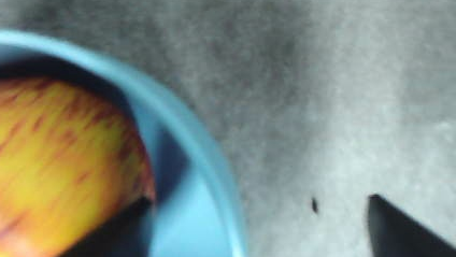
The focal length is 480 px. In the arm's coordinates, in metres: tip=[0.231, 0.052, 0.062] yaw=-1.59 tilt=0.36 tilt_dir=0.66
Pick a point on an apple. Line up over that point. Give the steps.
Apple: at (13, 151)
Spot straight below the gripper: (261, 211)
Offset right in the image ≈ -0.051 m
Offset up in the image ≈ 0.018 m
Image right, in the arm's axes = (cos(yaw), sin(yaw)) = (cos(-1.59), sin(-1.59)) = (-0.019, -1.000)
Image up, in the arm's axes = (-sin(yaw), cos(yaw)) = (1.000, -0.019)
Move = offset right * image right + offset up * image up = -0.051 * (-0.019, -1.000) + 0.018 * (1.000, -0.019) = (0.019, 0.051) m
Target = tip + move = (0.231, 0.052) + (0.019, 0.051) = (0.250, 0.103) m
Length of the move = sqrt(0.019^2 + 0.051^2) = 0.054 m
Lined up to begin with (within 0.02 m)? 0.054 >= 0.02, so no
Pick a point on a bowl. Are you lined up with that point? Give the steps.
Bowl: at (196, 236)
Spot straight below the gripper: (261, 211)
Offset right in the image ≈ -0.027 m
Offset up in the image ≈ -0.018 m
Image right, in the arm's axes = (cos(yaw), sin(yaw)) = (cos(-1.59), sin(-1.59)) = (-0.019, -1.000)
Image up, in the arm's axes = (-sin(yaw), cos(yaw)) = (1.000, -0.019)
Move = offset right * image right + offset up * image up = -0.027 * (-0.019, -1.000) + (-0.018) * (1.000, -0.019) = (-0.017, 0.027) m
Target = tip + move = (0.231, 0.052) + (-0.017, 0.027) = (0.214, 0.079) m
Length of the move = sqrt((-0.017)^2 + 0.027^2) = 0.032 m
Lined up (within 0.02 m)? 0.032 >= 0.02, so no
